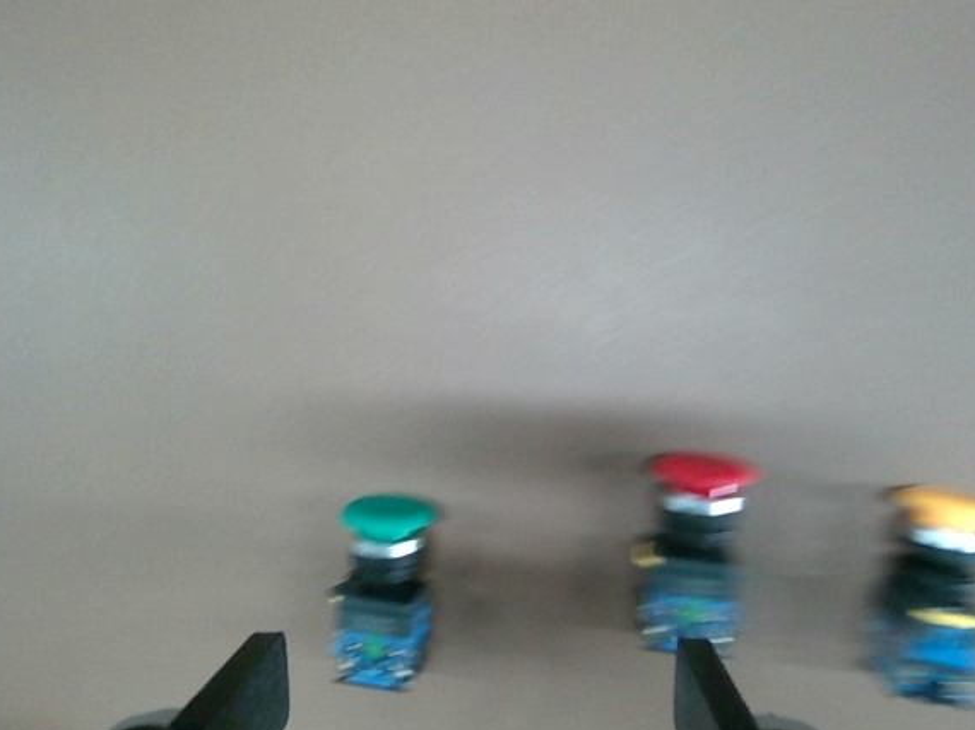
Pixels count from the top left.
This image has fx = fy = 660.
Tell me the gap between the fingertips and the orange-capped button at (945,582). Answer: 19.5 cm
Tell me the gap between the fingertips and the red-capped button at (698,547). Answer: 13.1 cm
